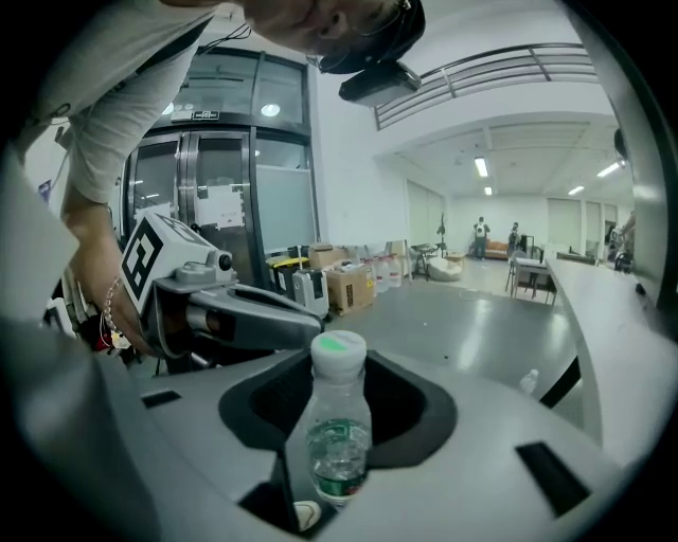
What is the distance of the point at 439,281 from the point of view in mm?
3504

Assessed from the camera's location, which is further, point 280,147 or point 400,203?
point 400,203

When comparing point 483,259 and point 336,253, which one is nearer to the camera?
point 336,253

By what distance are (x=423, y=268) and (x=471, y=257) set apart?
12.373 feet

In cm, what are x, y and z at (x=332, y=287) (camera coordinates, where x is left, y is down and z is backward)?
(11.5, 18.3, -179.4)

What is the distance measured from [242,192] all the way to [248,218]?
36.9 cm

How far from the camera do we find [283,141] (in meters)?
2.04

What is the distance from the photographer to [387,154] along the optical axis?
2606 mm

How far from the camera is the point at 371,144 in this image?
265.4 cm

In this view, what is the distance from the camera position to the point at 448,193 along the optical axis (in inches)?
215.26

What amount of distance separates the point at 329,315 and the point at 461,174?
5.42 meters

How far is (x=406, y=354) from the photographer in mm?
1048

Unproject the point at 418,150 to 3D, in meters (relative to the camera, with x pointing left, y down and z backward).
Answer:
(-1.698, -2.677, -2.819)

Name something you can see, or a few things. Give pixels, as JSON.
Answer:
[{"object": "loose bottle", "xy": [525, 380]}]

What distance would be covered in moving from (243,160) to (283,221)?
104.2 cm

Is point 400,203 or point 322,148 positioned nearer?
point 322,148

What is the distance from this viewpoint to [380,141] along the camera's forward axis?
2.48m

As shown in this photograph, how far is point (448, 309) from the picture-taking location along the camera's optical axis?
5.331ft
